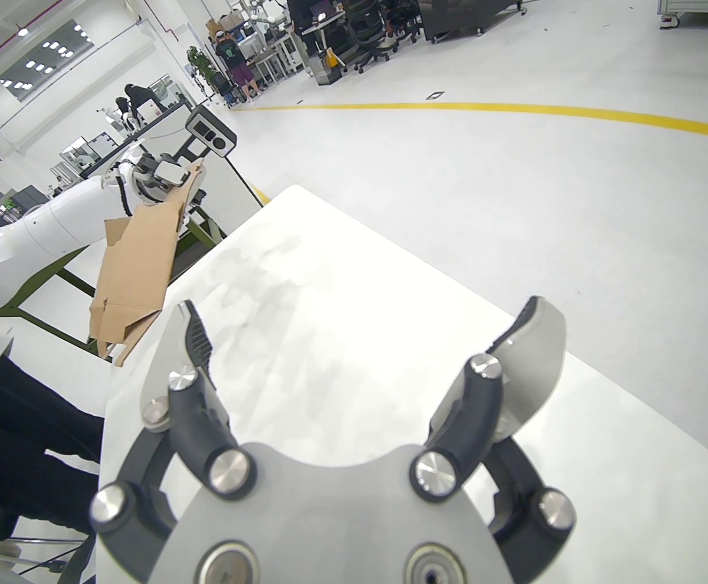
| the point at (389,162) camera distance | 5.7 ft |
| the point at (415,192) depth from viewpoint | 4.8 ft |
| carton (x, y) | (140,267) |
